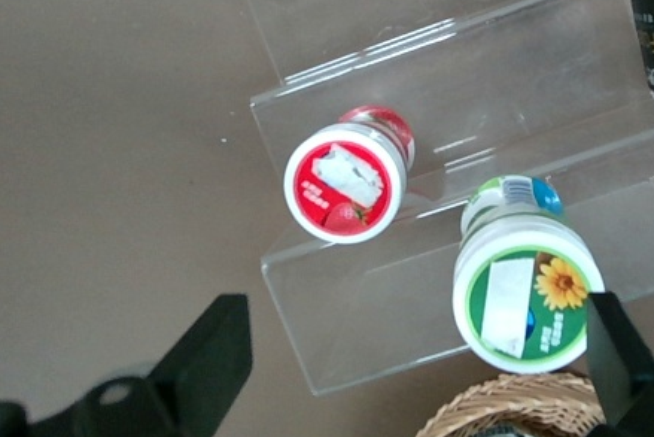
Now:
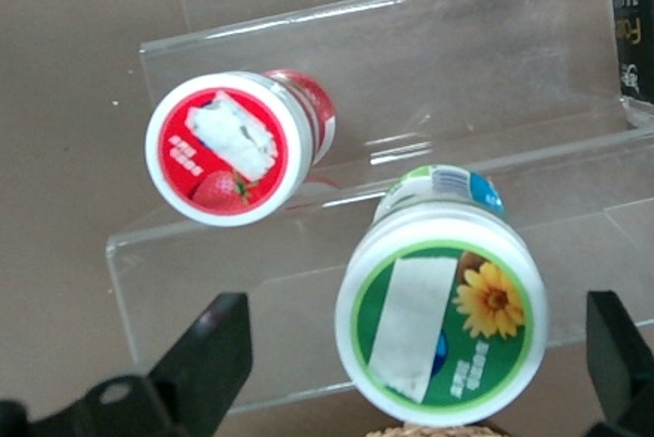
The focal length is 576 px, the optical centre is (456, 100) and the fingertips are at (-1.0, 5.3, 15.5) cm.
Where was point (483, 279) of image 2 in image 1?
[554, 269]
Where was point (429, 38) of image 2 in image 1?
[481, 63]
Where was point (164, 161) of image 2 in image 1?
[300, 201]
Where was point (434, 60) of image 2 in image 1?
[488, 81]
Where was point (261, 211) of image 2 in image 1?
[376, 228]
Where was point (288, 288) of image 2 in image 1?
[401, 282]
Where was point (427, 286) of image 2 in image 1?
[515, 279]
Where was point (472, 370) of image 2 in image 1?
[554, 332]
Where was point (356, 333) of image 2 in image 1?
[470, 316]
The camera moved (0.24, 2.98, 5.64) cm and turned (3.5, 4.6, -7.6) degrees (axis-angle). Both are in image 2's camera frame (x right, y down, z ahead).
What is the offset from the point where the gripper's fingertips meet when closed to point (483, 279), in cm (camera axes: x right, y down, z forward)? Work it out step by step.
Same point in image 1: (554, 269)
Lens distortion: small
Corrected for the turn = (554, 269) rotated by (-3.5, -4.6, 7.6) degrees = (483, 315)
Parallax in y = 315 - 279 = 36 px
Pixels from centre = 315 - 100 = 215 px
Depth = (focal length · move down - pixels from centre · move ahead) / parallax = (576 · 2.98 - 215 · 5.64) / 36 = (1716.48 - 1212.6) / 36 = 503.88 / 36 = 14.0 cm
Right of the camera = (x - centre x) · depth / focal length = (483 - 456) · 14.0 / 576 = 0.7 cm
Down from the camera = (y - centre y) · depth / focal length = (279 - 100) · 14.0 / 576 = 4.4 cm
From the fingertips = (right, down, depth) - fingertips = (0.7, 4.4, 14.0) - (-1.0, 5.3, 15.5) = (1.7, -0.9, -1.5) cm
Between the fingers? maybe
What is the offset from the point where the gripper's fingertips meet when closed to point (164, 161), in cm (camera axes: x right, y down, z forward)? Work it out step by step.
Same point in image 1: (300, 201)
Lens distortion: small
Corrected for the turn = (300, 201) rotated by (-3.5, -4.6, 7.6) degrees = (232, 215)
Parallax in x = 232 - 164 = 68 px
Pixels from centre = 232 - 456 = -224 px
Depth = (focal length · move right - pixels from centre · move ahead) / parallax = (576 · 0.24 - (-224) · 5.64) / 68 = (138.24 - (-1263.36)) / 68 = 1401.6 / 68 = 20.6 cm
Right of the camera = (x - centre x) · depth / focal length = (164 - 456) · 20.6 / 576 = -10.4 cm
Down from the camera = (y - centre y) · depth / focal length = (161 - 100) · 20.6 / 576 = 2.2 cm
From the fingertips = (right, down, depth) - fingertips = (-10.4, 2.2, 20.6) - (-1.0, 5.3, 15.5) = (-9.4, -3.1, 5.1) cm
Between the fingers? no
